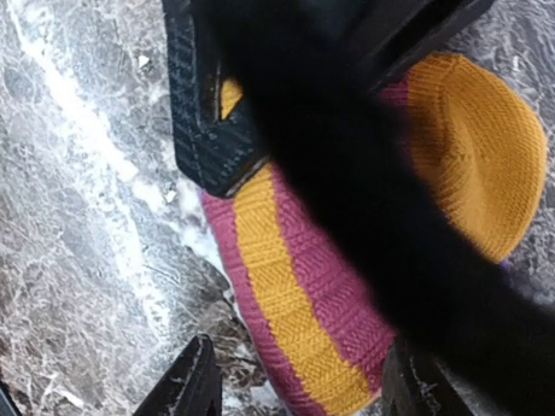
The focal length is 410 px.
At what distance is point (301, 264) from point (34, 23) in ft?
0.379

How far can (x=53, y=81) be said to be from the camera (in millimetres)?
114

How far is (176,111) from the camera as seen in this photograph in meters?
0.086

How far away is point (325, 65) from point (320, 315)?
5.4cm

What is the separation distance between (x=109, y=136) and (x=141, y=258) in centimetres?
3.8

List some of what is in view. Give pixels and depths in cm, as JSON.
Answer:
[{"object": "sock", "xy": [298, 312], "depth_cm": 9.0}]

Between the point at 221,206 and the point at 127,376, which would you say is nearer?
the point at 221,206

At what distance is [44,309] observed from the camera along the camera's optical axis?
11.9 centimetres

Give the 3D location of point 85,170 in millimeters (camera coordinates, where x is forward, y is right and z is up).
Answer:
(117, -59, 11)

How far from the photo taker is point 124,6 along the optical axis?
114 mm

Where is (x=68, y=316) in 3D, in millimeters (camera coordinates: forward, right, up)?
(120, -68, -35)

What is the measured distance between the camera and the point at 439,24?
76 millimetres

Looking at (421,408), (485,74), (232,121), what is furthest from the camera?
(485,74)

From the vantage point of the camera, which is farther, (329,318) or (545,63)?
(545,63)

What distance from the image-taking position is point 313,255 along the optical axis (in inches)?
3.58

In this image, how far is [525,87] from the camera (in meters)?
0.124

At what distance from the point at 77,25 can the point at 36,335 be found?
0.102 meters

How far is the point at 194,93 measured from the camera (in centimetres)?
8.3
